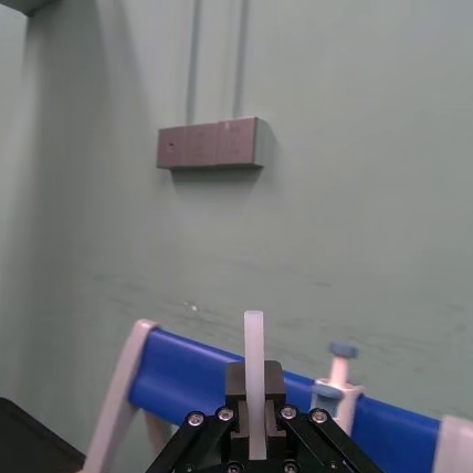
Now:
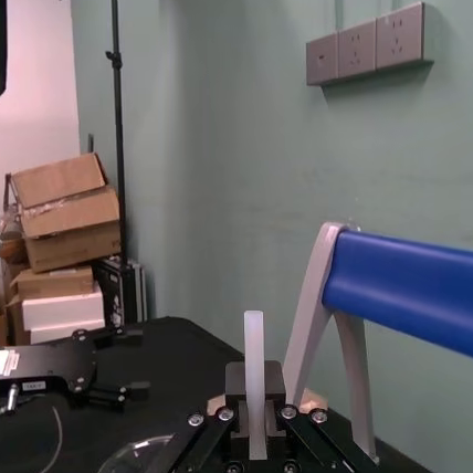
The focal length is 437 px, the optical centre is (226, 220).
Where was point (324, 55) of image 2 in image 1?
[173, 144]
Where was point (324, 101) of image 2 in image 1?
[172, 184]
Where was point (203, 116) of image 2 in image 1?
[56, 178]
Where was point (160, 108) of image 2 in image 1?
[11, 162]
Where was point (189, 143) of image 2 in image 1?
[38, 202]
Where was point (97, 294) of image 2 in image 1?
out of view
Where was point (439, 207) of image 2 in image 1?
[261, 294]
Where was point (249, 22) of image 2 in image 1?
[110, 97]
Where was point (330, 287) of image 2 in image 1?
[138, 384]
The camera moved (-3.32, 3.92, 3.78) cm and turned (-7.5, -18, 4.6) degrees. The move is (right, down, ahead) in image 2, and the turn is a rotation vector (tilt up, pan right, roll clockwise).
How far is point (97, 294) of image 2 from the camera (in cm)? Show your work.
Same point in image 1: out of view, so can't triangulate
Estimated depth ≈ 177.0 cm
